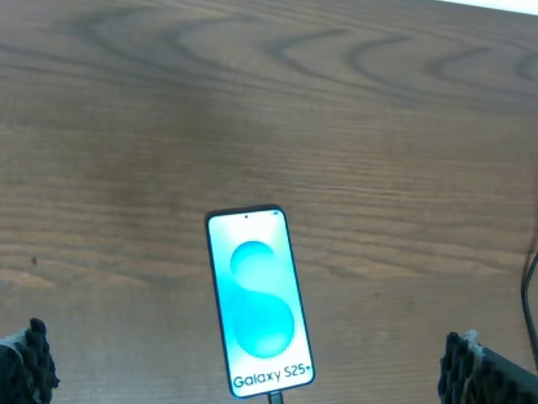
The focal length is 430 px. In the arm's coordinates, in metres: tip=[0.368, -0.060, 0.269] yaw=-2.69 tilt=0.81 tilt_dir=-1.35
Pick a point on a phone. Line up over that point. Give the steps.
Phone: at (269, 362)
Spot straight below the gripper: (169, 355)
Offset right in the picture ≈ 0.083 m
Offset up in the picture ≈ -0.005 m
Picture right, in the arm's axes = (cos(yaw), sin(yaw)) = (cos(-2.69), sin(-2.69)) = (-0.900, -0.436)
Picture up, in the arm's axes = (-sin(yaw), cos(yaw)) = (0.436, -0.900)
Move = offset right × picture right + offset up × picture up = 0.083 × (-0.900, -0.436) + (-0.005) × (0.436, -0.900) = (-0.077, -0.032) m
Target = tip + move = (0.368, -0.060) + (-0.077, -0.032) = (0.291, -0.092) m
Length of the move = √((-0.077)² + (-0.032)²) = 0.083 m
Already lined up (within 0.02 m)? 0.083 ≥ 0.02, so no
